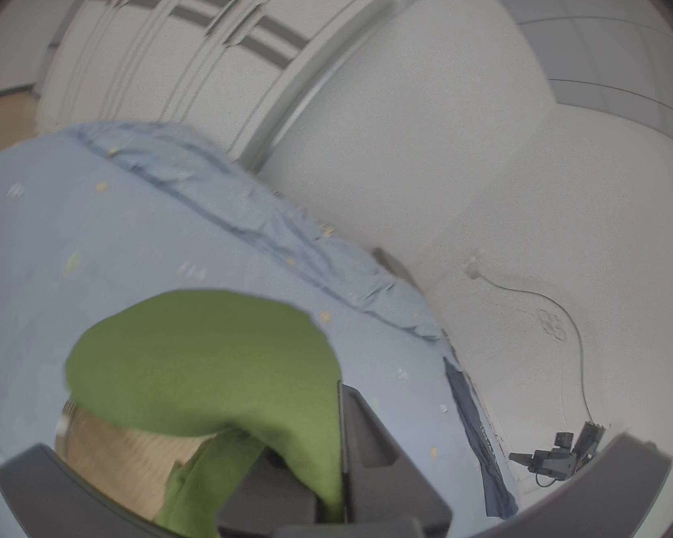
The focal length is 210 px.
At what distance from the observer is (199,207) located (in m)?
0.475

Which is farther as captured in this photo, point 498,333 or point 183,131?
point 498,333

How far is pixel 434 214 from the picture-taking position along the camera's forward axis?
175.2cm

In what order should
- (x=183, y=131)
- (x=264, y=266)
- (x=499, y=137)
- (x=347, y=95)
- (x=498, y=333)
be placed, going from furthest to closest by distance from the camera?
(x=499, y=137) → (x=347, y=95) → (x=498, y=333) → (x=183, y=131) → (x=264, y=266)

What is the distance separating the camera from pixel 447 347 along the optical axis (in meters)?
1.090

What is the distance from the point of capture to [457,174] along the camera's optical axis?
1.566 m

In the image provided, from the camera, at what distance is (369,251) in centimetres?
186.2

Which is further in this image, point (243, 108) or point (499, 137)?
point (499, 137)

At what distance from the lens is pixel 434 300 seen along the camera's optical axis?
1513 mm

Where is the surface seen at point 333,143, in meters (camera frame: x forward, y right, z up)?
(1.350, -0.021, 0.870)

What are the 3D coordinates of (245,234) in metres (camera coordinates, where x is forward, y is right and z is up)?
(0.539, -0.246, 0.094)

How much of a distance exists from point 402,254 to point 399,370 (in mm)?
1475

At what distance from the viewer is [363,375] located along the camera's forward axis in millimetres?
464

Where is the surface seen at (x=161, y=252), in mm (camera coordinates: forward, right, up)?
(319, -322, 34)

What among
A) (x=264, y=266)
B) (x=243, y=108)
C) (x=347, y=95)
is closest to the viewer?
(x=264, y=266)

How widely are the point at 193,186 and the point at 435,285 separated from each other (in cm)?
164.0

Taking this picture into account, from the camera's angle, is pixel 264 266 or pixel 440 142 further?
pixel 440 142

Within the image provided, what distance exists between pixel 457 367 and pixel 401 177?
1365 millimetres

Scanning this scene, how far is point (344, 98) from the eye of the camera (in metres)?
1.182

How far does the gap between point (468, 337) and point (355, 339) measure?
100.1 centimetres

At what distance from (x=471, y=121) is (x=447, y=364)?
5.876 feet

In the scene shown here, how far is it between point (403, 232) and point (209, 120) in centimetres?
161.4

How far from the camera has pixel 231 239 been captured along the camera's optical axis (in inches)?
19.59
